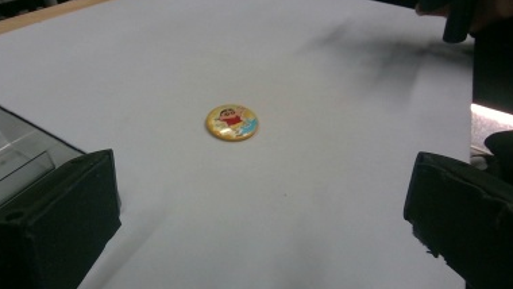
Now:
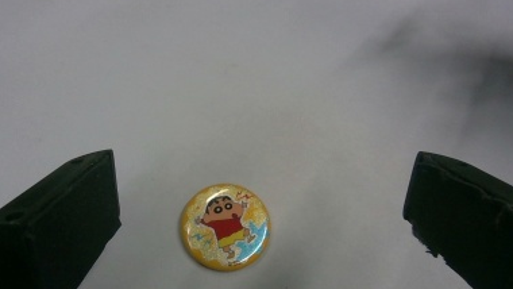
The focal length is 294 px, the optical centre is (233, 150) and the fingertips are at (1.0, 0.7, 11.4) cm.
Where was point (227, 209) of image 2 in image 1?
[232, 114]
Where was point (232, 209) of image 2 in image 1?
[235, 113]
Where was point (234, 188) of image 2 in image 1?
[234, 105]
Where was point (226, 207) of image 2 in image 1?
[231, 113]
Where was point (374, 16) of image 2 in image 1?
[317, 25]
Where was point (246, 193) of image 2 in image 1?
[242, 107]
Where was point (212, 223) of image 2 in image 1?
[224, 120]
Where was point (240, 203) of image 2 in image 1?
[239, 111]
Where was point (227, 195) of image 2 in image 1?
[231, 108]
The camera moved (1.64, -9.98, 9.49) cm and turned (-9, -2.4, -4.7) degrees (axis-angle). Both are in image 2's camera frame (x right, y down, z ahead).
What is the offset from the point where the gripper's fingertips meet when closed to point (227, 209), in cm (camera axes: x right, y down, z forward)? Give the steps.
Match in image 1: (232, 114)
Lens distortion: small
Corrected for the turn = (232, 114) rotated by (9, 2.4, 4.7) degrees = (249, 66)
Parallax in y = 66 − 209 = -143 px
Pixels from centre = 66 − 150 = -84 px
Depth = (focal length × move down − pixels from centre × move ahead) ÷ parallax = (294 × (-9.98) − (-84) × 9.49) ÷ (-143) = (-2934.12 − (-797.16)) ÷ (-143) = -2136.96 ÷ (-143) = 14.9 cm
Right of the camera = (x − centre x) × depth ÷ focal length = (227 − 233) × 14.9 ÷ 294 = -0.3 cm
Down from the camera = (y − centre y) × depth ÷ focal length = (209 − 150) × 14.9 ÷ 294 = 3.0 cm
Offset = (right, down, depth) − fingertips = (-0.3, 3.0, 14.9) − (1.0, 0.7, 11.4) = (-1.3, 2.3, 3.5) cm
Between the fingers? no
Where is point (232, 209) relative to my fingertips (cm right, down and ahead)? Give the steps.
Match in image 1: (235, 113)
Lens distortion: small
Corrected for the turn = (235, 113) rotated by (9, 2.4, 4.7) degrees = (253, 66)
Parallax in y = 66 − 209 = -143 px
Pixels from centre = 66 − 150 = -84 px
Depth = (focal length × move down − pixels from centre × move ahead) ÷ parallax = (294 × (-9.98) − (-84) × 9.49) ÷ (-143) = (-2934.12 − (-797.16)) ÷ (-143) = -2136.96 ÷ (-143) = 14.9 cm
Right of the camera = (x − centre x) × depth ÷ focal length = (232 − 233) × 14.9 ÷ 294 = -0.1 cm
Down from the camera = (y − centre y) × depth ÷ focal length = (209 − 150) × 14.9 ÷ 294 = 3.0 cm
Offset = (right, down, depth) − fingertips = (-0.1, 3.0, 14.9) − (1.0, 0.7, 11.4) = (-1.1, 2.3, 3.5) cm
Between the fingers? no
